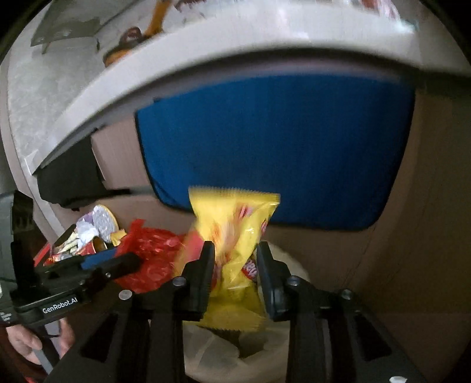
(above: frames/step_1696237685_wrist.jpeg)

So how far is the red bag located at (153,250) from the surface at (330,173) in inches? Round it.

9 in.

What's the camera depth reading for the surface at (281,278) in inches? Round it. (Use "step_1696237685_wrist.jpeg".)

3 in.

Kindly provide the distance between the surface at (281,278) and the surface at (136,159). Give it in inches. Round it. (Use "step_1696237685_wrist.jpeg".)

11 in.

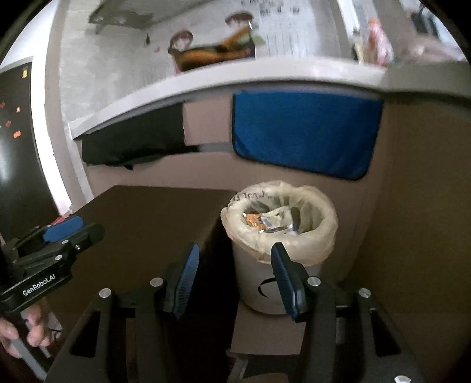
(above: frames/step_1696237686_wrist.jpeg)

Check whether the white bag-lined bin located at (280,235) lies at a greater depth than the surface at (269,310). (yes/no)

No.

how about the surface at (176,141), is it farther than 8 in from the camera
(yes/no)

Yes.

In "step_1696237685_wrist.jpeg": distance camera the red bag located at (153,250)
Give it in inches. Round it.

7 in.

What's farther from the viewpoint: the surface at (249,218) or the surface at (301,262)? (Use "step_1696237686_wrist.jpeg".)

The surface at (249,218).

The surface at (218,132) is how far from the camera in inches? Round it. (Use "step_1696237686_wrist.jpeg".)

18 in.

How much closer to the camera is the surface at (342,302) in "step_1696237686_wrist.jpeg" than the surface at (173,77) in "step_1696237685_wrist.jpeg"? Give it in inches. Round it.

5 in.

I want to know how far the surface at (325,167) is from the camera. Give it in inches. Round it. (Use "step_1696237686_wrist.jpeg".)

16 in.

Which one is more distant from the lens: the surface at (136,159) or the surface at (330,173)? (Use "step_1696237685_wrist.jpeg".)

The surface at (136,159).

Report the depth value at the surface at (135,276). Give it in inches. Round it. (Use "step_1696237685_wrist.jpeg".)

6 in.

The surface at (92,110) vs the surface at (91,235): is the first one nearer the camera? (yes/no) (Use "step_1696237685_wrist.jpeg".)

Yes.

